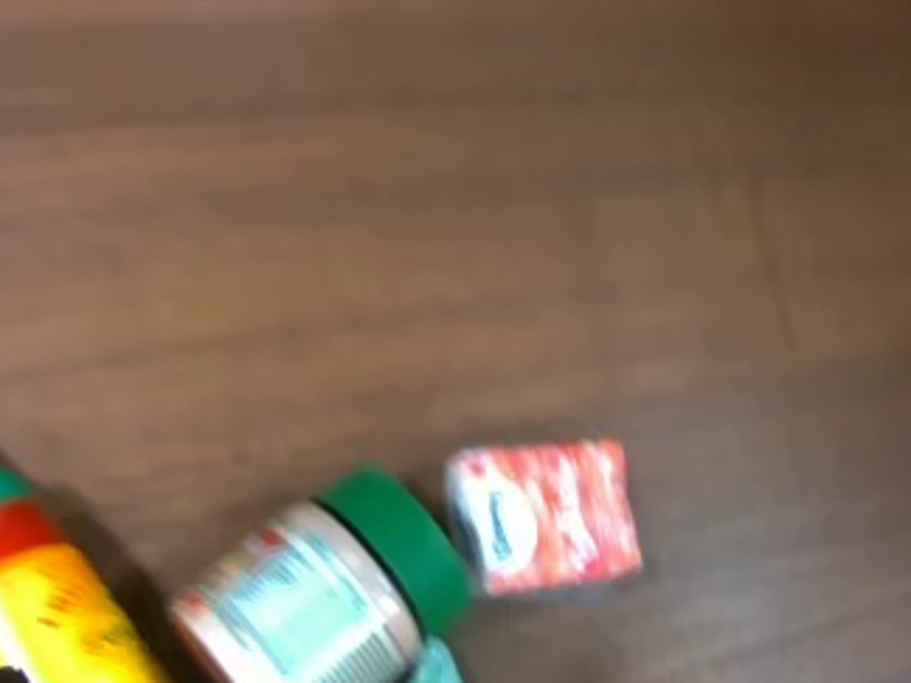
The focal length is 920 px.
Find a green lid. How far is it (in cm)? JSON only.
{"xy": [369, 501], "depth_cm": 30.9}
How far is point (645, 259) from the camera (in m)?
0.448
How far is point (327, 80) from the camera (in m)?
0.415
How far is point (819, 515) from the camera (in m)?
0.441
